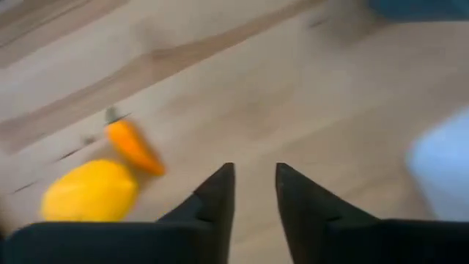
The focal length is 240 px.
Operator: A crop window starts centred on the image; to move it farther from the orange pepper at (x=126, y=139), should it slide right or left?
Robot: right
Operator: If a grasp were aimed at the exact centre of this view, on which side of the gripper would the yellow fruit at (x=91, y=196) be, left or right?
Robot: left
Operator: Dragging the yellow fruit at (x=91, y=196) to the right in the image: away from the centre or toward the centre?
Robot: toward the centre
Operator: With pixel x increasing to the right, is the orange pepper at (x=126, y=139)'s x-coordinate minus the image centre's x negative or positive?
Robot: negative
